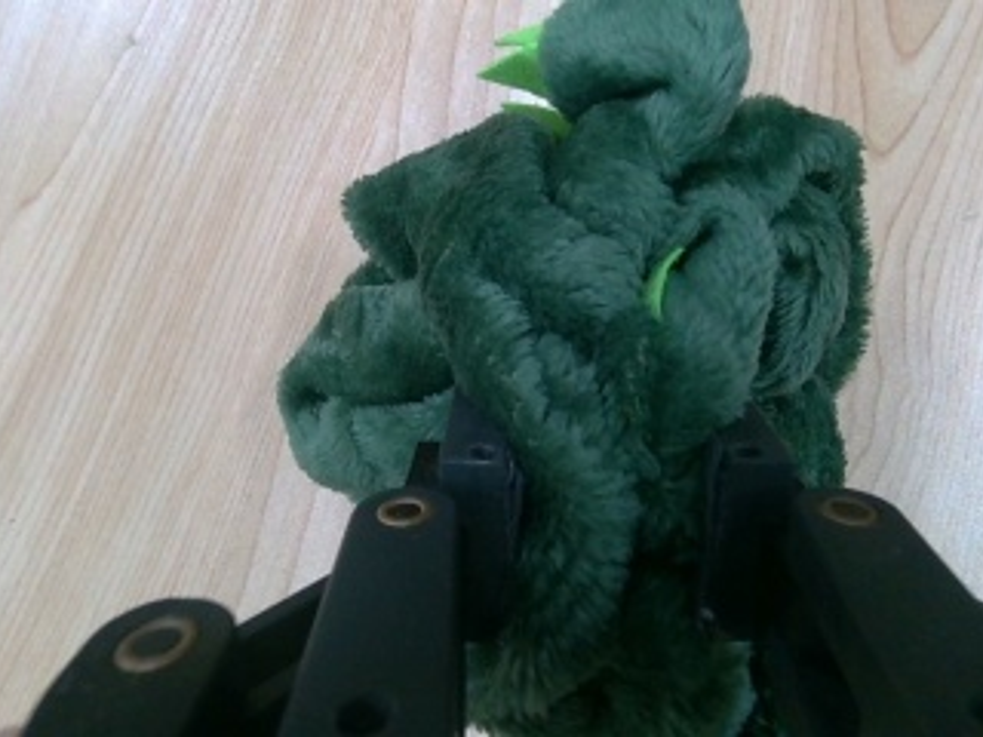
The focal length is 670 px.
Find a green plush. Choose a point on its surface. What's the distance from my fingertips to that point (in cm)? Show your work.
Where the fingertips would meet: pixel (573, 413), depth ~ 11.4 cm
Green plush: pixel (612, 274), depth ~ 7.5 cm
Forward = object depth - fingertip depth = 7.5 - 11.4 = -3.9 cm
Right of the fingertips ~ 0.1 cm
Down from the fingertips ~ -1.8 cm
Total distance = sqrt(forward**2 + right**2 + down**2) = sqrt((-3.9)**2 + 0.1**2 + (-1.8)**2) = 4.3 cm
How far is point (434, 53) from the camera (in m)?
0.18
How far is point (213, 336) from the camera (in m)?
0.18
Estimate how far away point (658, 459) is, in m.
0.08
